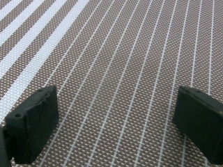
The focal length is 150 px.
**Quick one: depth of the woven placemat @ (122, 55) (centimetres)?**
Roughly 12.9 cm

**Estimate depth: pixel (54, 35). Measure in centimetres.**
Roughly 13.6 cm

**is pixel (200, 92) behind pixel (11, 86) depth-wise**
No

